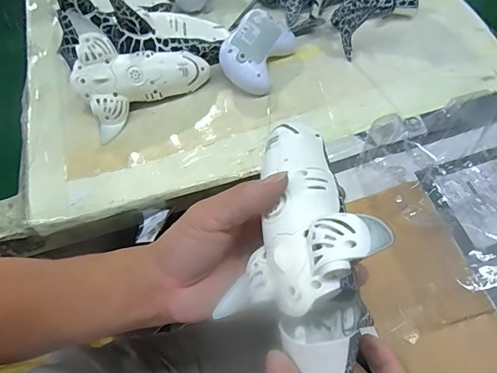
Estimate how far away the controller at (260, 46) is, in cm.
49.7
